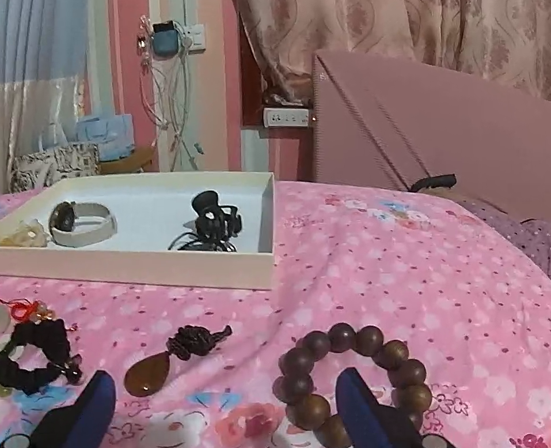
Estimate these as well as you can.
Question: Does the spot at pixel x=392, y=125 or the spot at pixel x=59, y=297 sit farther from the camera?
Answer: The spot at pixel x=392, y=125.

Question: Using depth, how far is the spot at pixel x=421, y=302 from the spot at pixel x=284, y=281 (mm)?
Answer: 118 mm.

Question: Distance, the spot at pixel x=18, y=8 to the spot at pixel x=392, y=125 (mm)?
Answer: 1074 mm.

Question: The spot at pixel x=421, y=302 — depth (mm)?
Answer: 270 mm.

